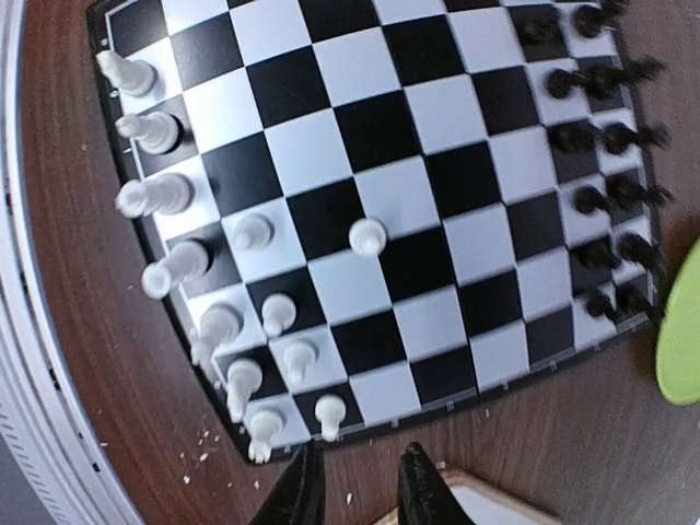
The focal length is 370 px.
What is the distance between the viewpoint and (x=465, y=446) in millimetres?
216

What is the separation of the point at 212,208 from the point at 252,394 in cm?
9.7

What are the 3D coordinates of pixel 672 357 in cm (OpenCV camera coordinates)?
(24.2, 7.4, 20.5)

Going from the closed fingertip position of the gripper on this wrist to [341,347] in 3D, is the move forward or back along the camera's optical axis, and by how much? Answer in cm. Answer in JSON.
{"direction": "forward", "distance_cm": 8.5}

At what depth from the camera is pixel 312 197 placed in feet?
0.526

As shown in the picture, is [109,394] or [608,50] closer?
[608,50]

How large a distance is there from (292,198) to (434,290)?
0.078 metres

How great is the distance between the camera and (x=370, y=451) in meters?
0.213

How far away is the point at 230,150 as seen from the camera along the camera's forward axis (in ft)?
0.505

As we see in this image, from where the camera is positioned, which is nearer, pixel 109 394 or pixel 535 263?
pixel 535 263

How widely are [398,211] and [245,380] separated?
0.351ft

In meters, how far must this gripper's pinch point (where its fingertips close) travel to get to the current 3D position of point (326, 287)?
0.090

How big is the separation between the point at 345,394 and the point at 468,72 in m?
0.169

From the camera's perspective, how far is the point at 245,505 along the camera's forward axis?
222 millimetres

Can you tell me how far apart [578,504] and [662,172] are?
0.947 feet

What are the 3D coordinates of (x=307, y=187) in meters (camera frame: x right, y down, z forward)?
(-0.021, -0.031, 0.159)

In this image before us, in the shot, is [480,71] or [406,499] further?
[480,71]

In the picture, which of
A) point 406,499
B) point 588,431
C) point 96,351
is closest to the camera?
point 406,499

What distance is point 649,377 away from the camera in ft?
0.711

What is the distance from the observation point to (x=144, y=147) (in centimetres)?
14.3

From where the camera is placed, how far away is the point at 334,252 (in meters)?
0.166

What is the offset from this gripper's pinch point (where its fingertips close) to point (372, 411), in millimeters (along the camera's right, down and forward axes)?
(7, 26, 95)

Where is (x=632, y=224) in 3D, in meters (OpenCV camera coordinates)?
(0.158, -0.020, 0.170)

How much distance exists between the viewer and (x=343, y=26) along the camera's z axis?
0.144m

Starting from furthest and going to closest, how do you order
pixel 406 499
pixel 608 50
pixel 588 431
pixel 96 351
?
1. pixel 588 431
2. pixel 96 351
3. pixel 608 50
4. pixel 406 499

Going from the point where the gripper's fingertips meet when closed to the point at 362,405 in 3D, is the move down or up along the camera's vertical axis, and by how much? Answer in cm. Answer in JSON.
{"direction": "down", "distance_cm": 2.2}

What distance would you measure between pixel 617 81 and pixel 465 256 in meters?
0.125
